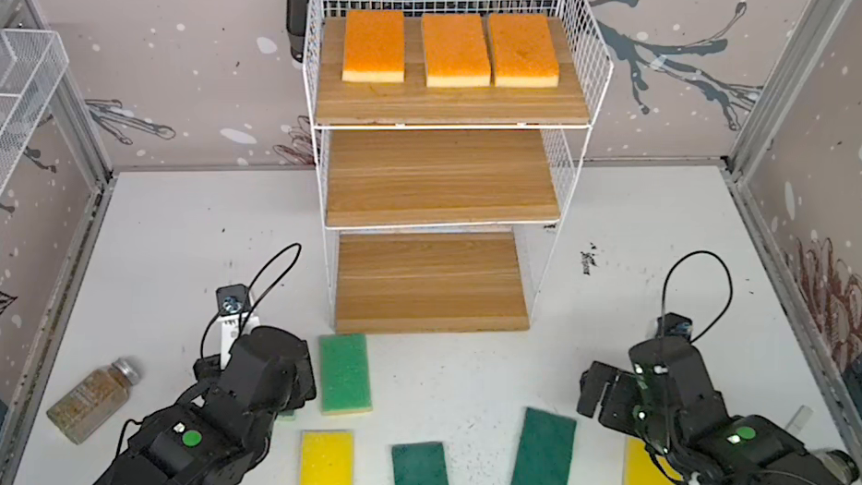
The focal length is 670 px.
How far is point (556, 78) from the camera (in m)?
0.731
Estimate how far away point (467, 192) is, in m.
0.861
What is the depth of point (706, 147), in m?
1.239
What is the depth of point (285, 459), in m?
0.890
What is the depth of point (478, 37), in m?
0.769
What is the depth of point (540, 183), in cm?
86.6
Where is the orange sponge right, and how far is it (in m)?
(523, 54), 0.747 m
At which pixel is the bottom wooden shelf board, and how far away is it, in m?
(387, 284), 1.060 m
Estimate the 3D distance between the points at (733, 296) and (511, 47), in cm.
35.5
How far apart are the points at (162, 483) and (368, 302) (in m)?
0.540
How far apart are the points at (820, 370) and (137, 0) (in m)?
1.181
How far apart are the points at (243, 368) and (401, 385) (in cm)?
41.0
